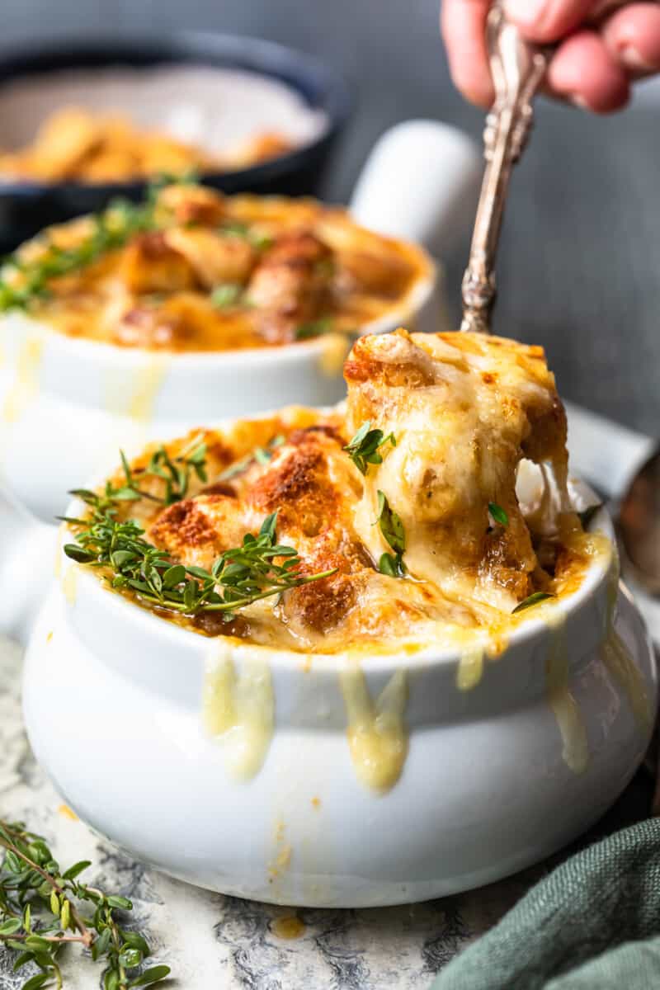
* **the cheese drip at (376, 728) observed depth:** 36.8 centimeters
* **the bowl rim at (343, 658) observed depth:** 36.2 centimeters
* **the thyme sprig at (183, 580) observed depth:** 37.5 centimeters
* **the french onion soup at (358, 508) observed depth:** 39.5 centimeters
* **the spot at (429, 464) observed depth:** 37.3 centimeters
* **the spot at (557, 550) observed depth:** 40.4 centimeters
